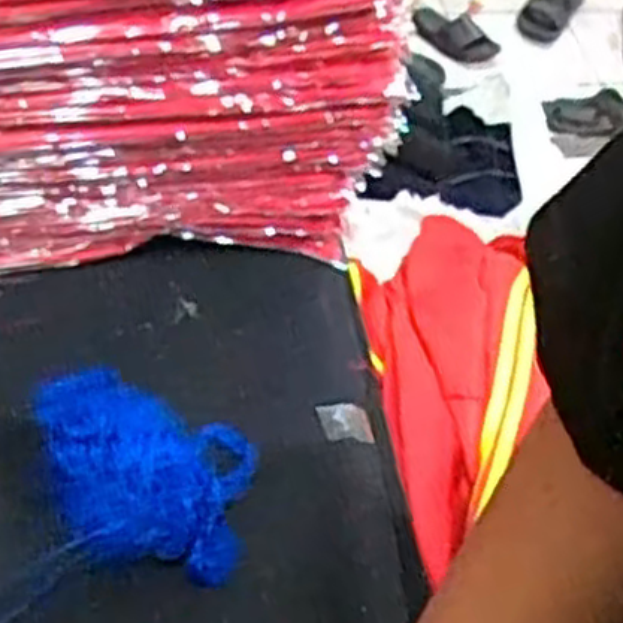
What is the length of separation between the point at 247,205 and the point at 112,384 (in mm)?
173

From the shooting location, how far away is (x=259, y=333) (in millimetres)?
691

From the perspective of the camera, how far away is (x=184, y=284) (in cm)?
70.8

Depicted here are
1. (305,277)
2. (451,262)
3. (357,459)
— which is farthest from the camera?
(451,262)

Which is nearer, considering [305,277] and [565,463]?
[565,463]

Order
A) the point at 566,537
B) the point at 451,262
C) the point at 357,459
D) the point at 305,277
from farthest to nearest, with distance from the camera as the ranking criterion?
the point at 451,262 > the point at 305,277 > the point at 357,459 > the point at 566,537

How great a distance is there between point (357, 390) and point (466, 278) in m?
0.380

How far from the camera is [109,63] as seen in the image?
0.610 meters

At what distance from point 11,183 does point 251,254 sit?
0.169 m

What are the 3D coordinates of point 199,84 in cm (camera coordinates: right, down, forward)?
(-6.5, -13.1, 62.9)

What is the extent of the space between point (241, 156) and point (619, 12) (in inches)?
85.63

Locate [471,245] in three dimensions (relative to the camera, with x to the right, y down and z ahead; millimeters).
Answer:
(152, -63, 1068)

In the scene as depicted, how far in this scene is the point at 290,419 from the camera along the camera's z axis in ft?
2.140

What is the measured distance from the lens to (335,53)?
0.634m

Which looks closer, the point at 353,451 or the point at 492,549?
the point at 492,549

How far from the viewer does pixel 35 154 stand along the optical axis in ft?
2.095

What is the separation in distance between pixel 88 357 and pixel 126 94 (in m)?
0.158

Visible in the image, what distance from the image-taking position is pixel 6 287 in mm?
704

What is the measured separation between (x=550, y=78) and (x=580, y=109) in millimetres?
108

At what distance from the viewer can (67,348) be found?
0.654m

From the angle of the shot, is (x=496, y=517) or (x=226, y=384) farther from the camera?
(x=226, y=384)

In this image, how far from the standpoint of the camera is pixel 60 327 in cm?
66.9

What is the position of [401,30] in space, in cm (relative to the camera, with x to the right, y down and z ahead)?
(5.1, -16.2, 63.9)
